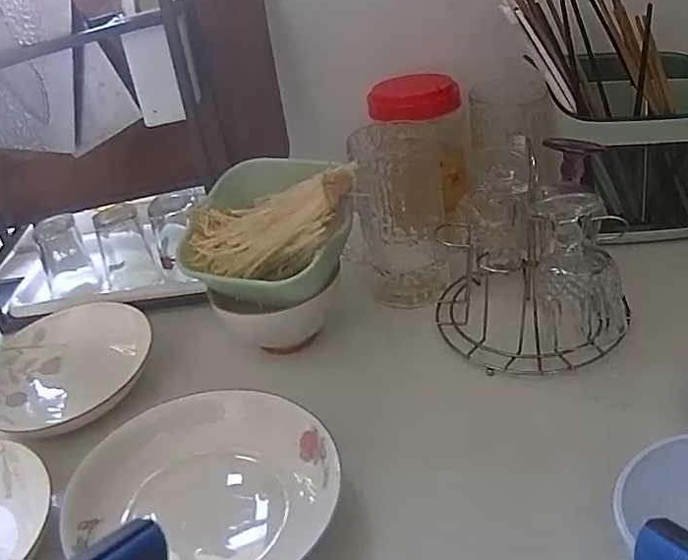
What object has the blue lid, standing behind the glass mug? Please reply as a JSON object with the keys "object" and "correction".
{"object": "jar", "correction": "The lid of the jar behind the glass mug is red, not blue."}
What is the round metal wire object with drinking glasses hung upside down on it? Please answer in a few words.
A wire glass rack
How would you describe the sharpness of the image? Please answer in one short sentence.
The image is somewhat soft and lacks fine detail.
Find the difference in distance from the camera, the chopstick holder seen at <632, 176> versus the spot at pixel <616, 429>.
0.173 meters
